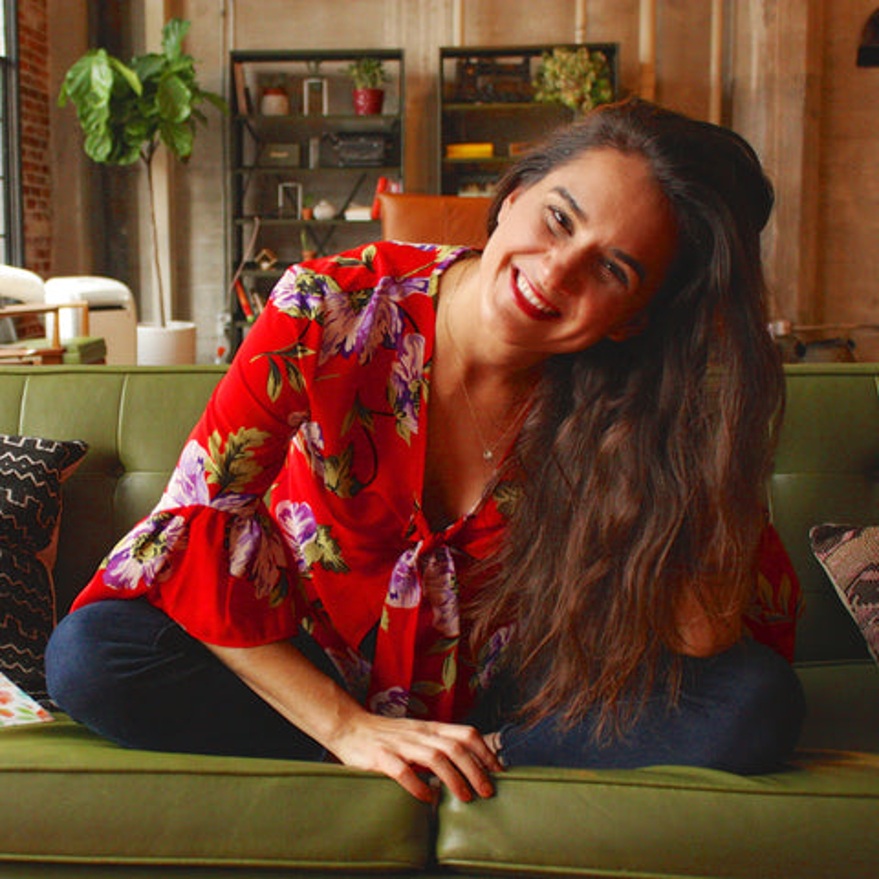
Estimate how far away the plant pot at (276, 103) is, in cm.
633.2
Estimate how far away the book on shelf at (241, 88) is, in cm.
635.9
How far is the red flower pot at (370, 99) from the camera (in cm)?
632.8
